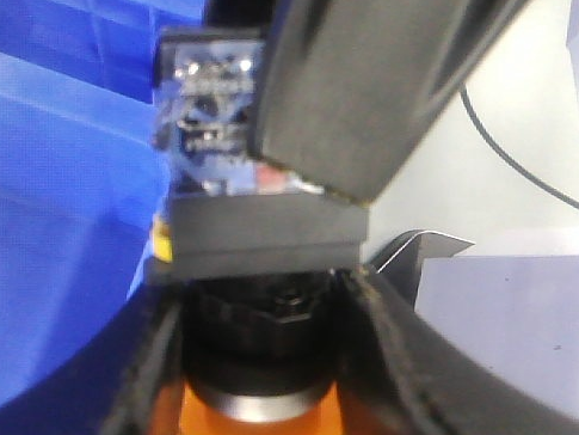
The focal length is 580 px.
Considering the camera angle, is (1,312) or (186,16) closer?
(186,16)

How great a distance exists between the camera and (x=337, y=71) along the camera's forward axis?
7.5 cm

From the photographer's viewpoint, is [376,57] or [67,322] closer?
[376,57]

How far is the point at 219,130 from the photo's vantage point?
8.6cm

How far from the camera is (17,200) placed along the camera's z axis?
335mm

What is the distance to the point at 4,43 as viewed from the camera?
10.59 inches

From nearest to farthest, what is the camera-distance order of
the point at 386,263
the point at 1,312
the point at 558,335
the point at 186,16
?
the point at 186,16 → the point at 1,312 → the point at 558,335 → the point at 386,263

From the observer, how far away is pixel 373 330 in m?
0.092

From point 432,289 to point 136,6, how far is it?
32.02 inches

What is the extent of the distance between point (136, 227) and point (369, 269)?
0.803ft

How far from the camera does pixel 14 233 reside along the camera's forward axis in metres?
0.334

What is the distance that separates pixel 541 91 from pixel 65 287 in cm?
122.4

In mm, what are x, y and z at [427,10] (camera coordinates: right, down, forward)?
(18, -27, 75)

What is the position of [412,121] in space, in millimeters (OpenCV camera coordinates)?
(17, -13, 80)

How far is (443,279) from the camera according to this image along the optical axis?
941mm

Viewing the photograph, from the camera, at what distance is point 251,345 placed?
0.104m

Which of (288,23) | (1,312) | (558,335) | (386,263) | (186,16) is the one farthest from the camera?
(386,263)

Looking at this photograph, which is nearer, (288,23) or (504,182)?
(288,23)

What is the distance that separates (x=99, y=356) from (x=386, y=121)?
0.164 ft

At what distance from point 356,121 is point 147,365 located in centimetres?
4.3

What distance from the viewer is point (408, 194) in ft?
3.852

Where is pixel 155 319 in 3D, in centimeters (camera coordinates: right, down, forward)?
(-2.1, 1.6, 9.3)
